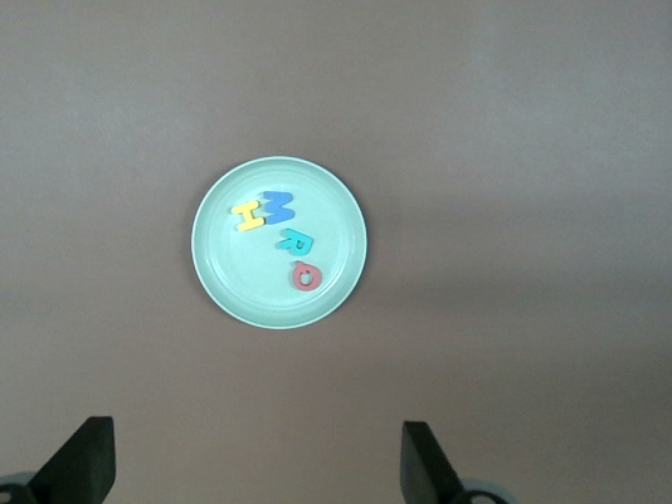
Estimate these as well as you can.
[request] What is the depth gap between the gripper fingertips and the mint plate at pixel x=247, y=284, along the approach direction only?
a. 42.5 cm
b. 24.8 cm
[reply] a
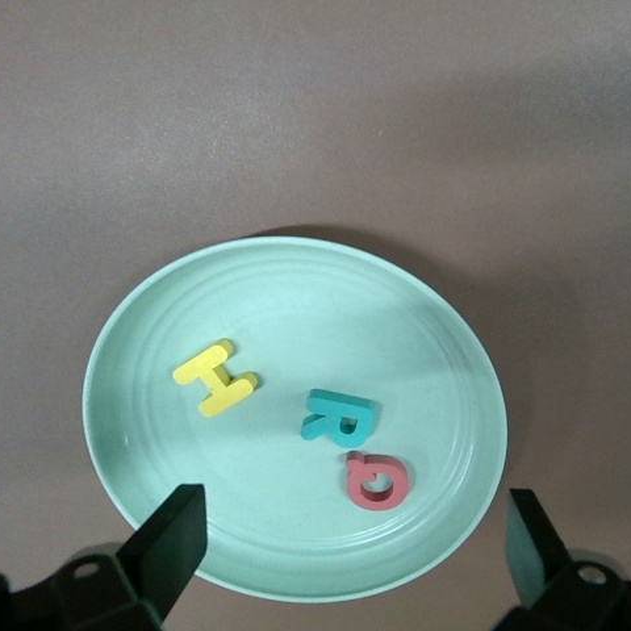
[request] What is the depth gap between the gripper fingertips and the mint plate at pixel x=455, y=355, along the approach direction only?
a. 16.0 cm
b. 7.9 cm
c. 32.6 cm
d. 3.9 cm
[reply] b
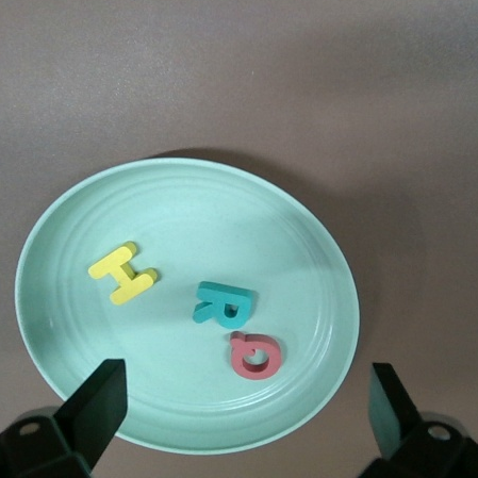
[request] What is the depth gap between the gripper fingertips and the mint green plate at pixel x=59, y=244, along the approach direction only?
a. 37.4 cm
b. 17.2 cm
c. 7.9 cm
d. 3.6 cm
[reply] c
